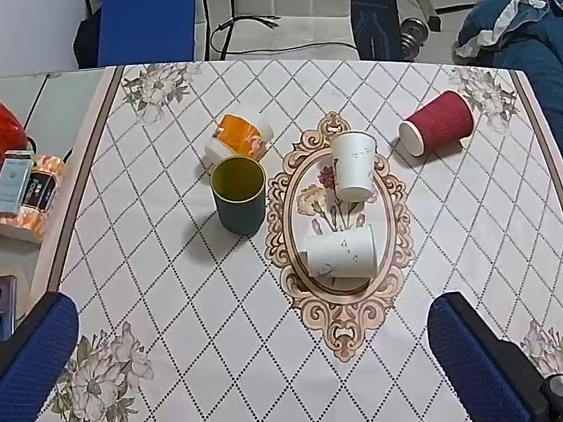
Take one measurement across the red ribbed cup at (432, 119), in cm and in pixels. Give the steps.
True size ~ 6.9 cm
Opposite edges: (425, 105), (444, 144)
Size in the image = sqrt((444 - 425)**2 + (144 - 105)**2) = 43 px
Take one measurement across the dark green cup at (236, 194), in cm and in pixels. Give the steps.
True size ~ 10.8 cm
Opposite edges: (236, 233), (238, 155)
Size in the image = sqrt((238 - 236)**2 + (233 - 155)**2) = 78 px
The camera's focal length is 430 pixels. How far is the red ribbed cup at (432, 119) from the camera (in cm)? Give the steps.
Distance from the camera = focal length * true size / size in the image = 430 * 6.9 / 43 = 69.0 cm
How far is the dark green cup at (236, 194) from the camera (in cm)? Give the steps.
Distance from the camera = focal length * true size / size in the image = 430 * 10.8 / 78 = 59.5 cm
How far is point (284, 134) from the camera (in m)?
0.718
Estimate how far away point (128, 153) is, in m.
0.712
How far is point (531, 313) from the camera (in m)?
0.507
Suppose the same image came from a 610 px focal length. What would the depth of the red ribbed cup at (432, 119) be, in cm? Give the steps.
Distance from the camera = focal length * true size / size in the image = 610 * 6.9 / 43 = 97.9 cm
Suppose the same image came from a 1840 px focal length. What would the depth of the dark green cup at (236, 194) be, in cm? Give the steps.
Distance from the camera = focal length * true size / size in the image = 1840 * 10.8 / 78 = 254.8 cm
